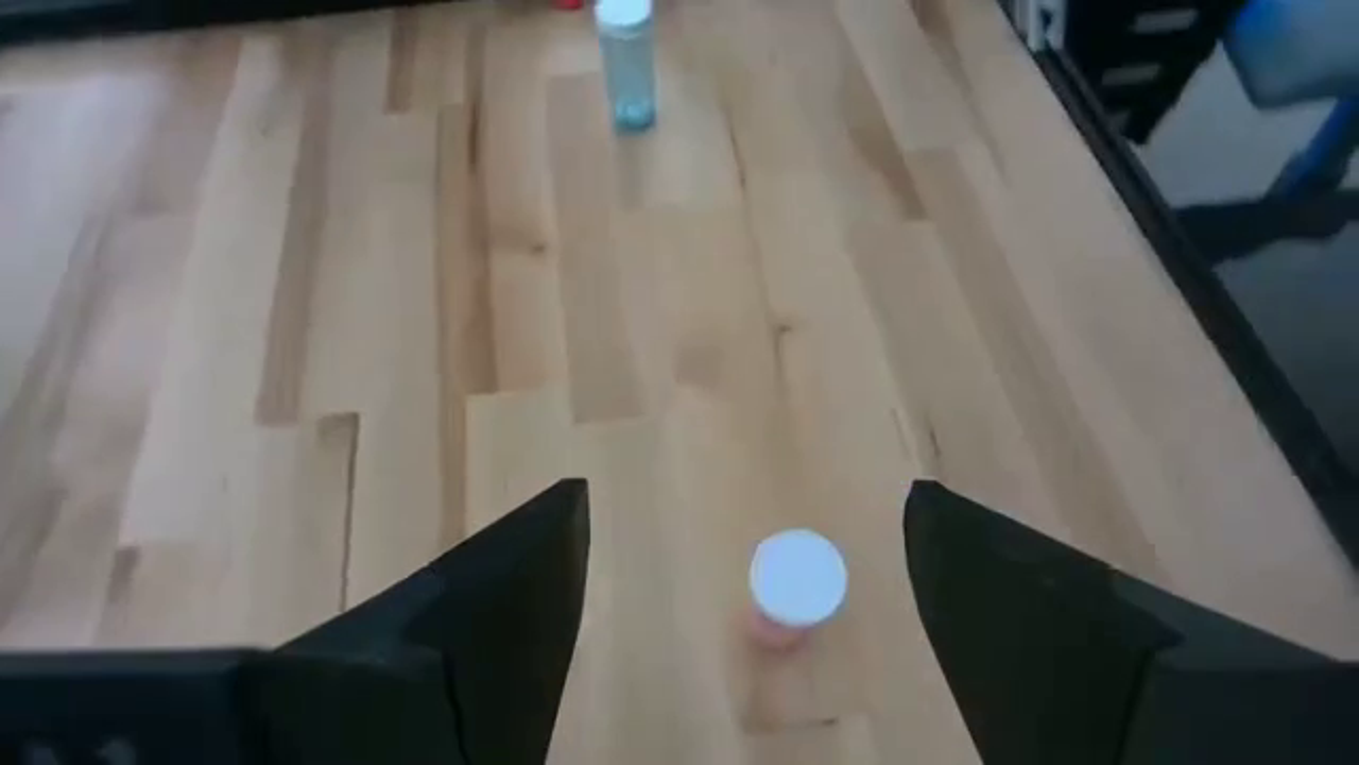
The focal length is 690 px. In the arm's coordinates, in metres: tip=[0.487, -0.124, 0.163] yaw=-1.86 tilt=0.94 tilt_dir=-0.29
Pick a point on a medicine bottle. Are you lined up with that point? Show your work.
Medicine bottle: pixel (801, 585)
Spot straight below the gripper: (720, 689)
Gap right in the image ~ 0.021 m
Gap up in the image ~ 0.015 m
Image right, in the arm's axes = (cos(yaw), sin(yaw)) = (cos(-1.86), sin(-1.86)) = (-0.285, -0.958)
Image up, in the arm's axes = (-sin(yaw), cos(yaw)) = (0.958, -0.285)
Move = gap right * image right + gap up * image up = 0.021 * (-0.285, -0.958) + 0.015 * (0.958, -0.285) = (0.008, -0.024) m
New position = tip + move = (0.487, -0.124) + (0.008, -0.024) = (0.495, -0.148) m
Distance to move = sqrt(0.008**2 + (-0.024)**2) = 0.025 m
Lined up (within 0.02 m)? 0.025 >= 0.02, so no
